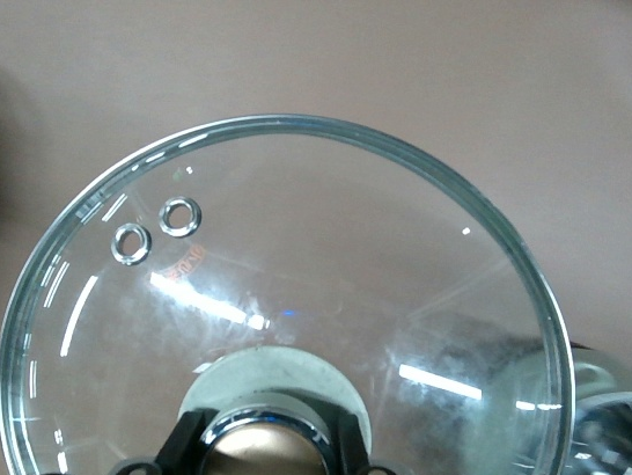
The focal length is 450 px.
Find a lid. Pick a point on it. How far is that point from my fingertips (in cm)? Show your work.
Where the fingertips would meet: pixel (269, 452), depth ≈ 16.4 cm
Lid: pixel (249, 298), depth ≈ 23.9 cm
Forward = object depth − fingertip depth = 23.9 − 16.4 = 7.5 cm
Right of the fingertips ≈ -1.5 cm
Down from the fingertips ≈ -5.4 cm
Distance = √(forward² + right² + down²) = √(7.5² + (-1.5)² + (-5.4)²) = 9.4 cm
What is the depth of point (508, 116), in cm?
51.2
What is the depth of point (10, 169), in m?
0.525
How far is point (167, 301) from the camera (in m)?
0.225
